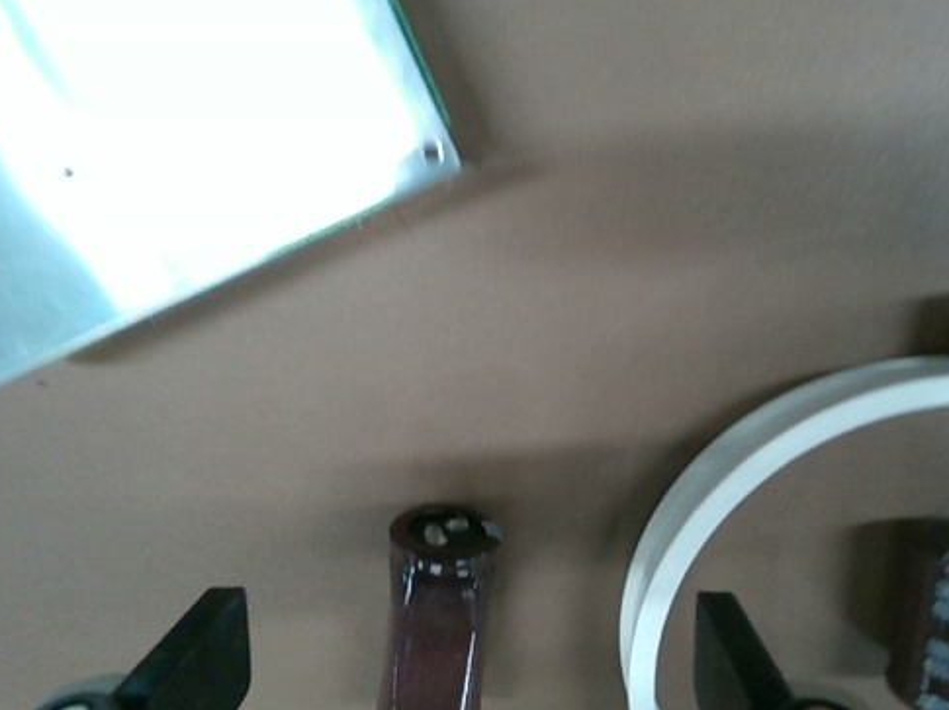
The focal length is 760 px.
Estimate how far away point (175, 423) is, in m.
0.21
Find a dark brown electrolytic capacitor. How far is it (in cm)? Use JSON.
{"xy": [443, 632], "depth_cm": 19.6}
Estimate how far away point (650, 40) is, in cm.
18.8
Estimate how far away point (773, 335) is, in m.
0.20
